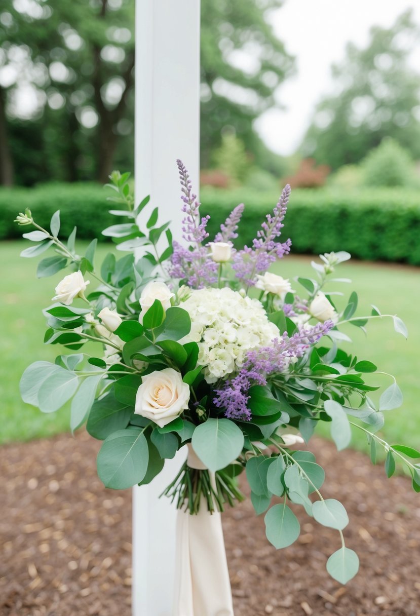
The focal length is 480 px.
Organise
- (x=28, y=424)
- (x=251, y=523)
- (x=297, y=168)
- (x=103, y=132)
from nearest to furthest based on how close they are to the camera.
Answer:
(x=251, y=523)
(x=28, y=424)
(x=103, y=132)
(x=297, y=168)

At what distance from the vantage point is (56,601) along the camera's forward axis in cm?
131

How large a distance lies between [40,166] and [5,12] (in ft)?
13.3

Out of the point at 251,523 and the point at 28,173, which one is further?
the point at 28,173

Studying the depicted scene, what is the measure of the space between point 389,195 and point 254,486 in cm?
653

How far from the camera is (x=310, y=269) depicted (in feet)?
19.0

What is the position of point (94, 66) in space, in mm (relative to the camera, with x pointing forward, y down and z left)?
(13344, -6693, 3182)

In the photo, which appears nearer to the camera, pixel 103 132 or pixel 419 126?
pixel 103 132

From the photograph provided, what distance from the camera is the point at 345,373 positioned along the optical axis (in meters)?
0.74

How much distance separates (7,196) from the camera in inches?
311

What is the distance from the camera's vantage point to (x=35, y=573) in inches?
55.9

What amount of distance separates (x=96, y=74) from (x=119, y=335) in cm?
1448

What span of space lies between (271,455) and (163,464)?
167mm

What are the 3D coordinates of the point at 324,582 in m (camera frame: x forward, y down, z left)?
(1.39, 0.79, -0.33)

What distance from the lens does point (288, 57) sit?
15.7 meters

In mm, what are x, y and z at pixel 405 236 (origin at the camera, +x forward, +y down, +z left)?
(6207, -923, -2517)

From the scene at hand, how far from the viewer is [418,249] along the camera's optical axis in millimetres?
6086

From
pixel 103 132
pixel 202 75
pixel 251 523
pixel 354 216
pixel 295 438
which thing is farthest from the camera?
pixel 202 75

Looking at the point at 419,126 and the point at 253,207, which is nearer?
the point at 253,207

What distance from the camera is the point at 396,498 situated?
1858mm

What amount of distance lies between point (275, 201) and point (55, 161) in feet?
30.9

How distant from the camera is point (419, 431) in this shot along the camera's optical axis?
247 cm

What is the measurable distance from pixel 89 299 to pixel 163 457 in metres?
0.37
